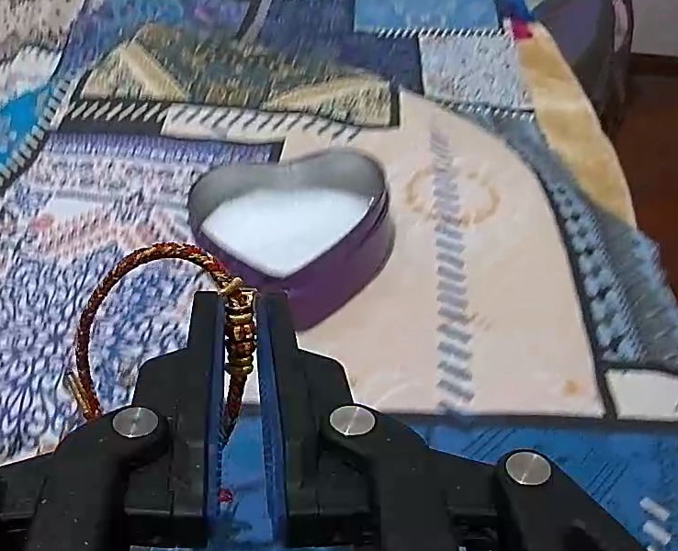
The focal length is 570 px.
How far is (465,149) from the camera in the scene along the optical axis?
0.35 m

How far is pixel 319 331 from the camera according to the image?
0.818ft

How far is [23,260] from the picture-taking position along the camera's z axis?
287 mm

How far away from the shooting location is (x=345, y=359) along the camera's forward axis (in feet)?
0.77

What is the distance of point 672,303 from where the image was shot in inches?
11.15

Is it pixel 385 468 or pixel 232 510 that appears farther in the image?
pixel 232 510

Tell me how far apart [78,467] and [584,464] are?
0.598 ft

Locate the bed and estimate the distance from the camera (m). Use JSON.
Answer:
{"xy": [478, 299], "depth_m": 0.256}

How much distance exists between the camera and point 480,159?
34.5 cm

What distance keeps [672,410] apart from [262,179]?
0.772 ft

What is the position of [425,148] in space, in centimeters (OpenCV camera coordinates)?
(5.6, -7.8, 35.1)

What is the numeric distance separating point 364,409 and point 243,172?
228 mm

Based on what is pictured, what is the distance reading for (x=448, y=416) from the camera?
0.684 ft

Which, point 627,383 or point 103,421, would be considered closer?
point 103,421

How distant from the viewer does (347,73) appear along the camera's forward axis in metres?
0.43

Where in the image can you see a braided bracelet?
[156,290]

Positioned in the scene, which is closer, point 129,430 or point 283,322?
point 129,430

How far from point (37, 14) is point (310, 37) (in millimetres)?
336

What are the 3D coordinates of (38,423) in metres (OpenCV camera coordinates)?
(-0.123, 0.068, 0.212)
